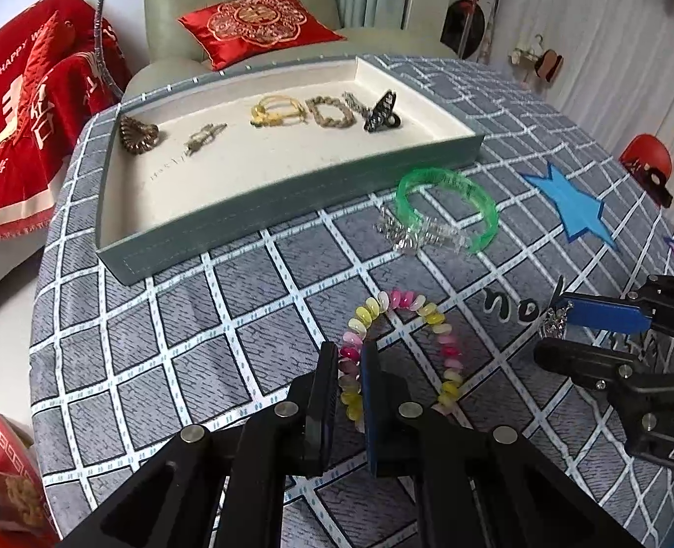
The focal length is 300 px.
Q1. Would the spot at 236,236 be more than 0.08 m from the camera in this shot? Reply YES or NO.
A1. YES

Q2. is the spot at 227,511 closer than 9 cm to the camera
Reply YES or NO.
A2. YES

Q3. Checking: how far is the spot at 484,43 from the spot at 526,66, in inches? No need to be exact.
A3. approximately 14 in

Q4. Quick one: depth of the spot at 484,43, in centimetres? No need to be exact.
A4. approximately 158 cm

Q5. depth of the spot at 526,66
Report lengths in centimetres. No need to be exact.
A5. approximately 148 cm

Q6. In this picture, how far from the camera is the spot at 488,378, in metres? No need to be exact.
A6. approximately 0.14 m

